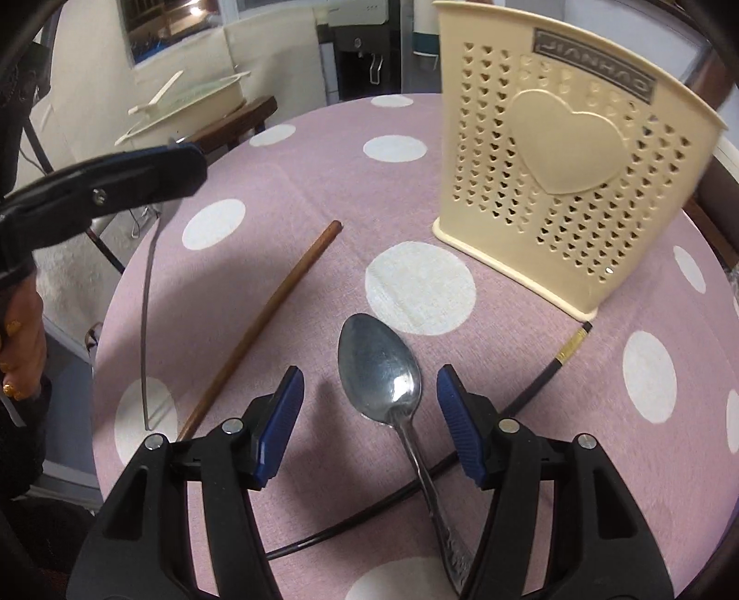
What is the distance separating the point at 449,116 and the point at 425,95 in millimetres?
399

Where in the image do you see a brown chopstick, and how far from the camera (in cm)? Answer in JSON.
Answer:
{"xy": [267, 319], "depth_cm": 16.6}

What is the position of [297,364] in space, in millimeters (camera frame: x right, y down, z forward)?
(-40, 36, 149)

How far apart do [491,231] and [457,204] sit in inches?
1.07

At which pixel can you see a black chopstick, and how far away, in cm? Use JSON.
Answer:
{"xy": [545, 373], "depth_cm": 13.0}

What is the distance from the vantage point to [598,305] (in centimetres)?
13.8

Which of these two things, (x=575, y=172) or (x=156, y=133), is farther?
(x=156, y=133)

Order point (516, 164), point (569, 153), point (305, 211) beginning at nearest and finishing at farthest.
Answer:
1. point (569, 153)
2. point (516, 164)
3. point (305, 211)

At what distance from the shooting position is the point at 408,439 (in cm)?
12.2

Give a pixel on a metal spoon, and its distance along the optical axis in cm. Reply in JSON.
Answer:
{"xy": [379, 373], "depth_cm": 13.1}

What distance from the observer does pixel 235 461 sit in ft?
0.21

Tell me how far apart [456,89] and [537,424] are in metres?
0.17

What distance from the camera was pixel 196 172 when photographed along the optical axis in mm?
77

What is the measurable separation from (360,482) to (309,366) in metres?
0.07

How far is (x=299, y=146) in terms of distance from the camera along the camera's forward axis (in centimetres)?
30.2

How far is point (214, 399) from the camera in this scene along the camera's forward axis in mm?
139

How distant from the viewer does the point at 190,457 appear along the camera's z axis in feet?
0.21

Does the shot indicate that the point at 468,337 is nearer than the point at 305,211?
Yes

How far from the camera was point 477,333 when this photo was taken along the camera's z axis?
0.499 ft

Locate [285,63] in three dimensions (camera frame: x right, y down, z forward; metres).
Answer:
(-0.280, -0.780, 0.666)
